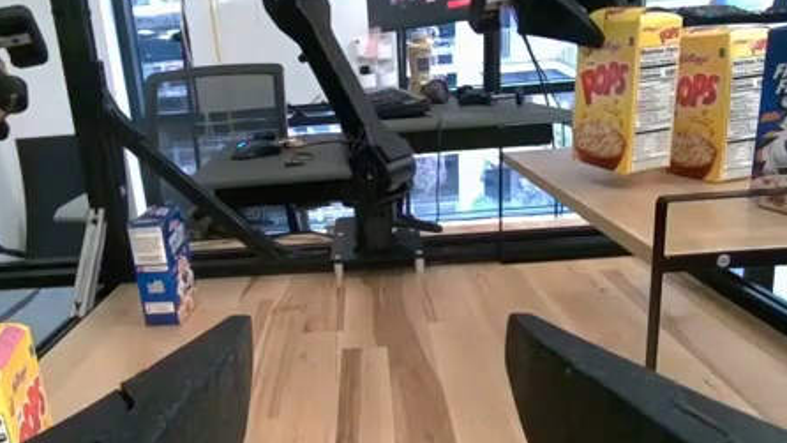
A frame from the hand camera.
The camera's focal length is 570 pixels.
[request] How far in the gripper's pointing direction does the yellow cereal box at [625, 69] lie beyond the fingertips?
[A] 0.38 metres
[B] 0.72 metres
[C] 0.10 metres
[D] 0.20 metres
[reply] A
[request] How much lateral travel brings the tool tip in line with the yellow cereal box at [625, 69]?
[A] left by 0.22 metres
[B] right by 0.22 metres
[reply] B
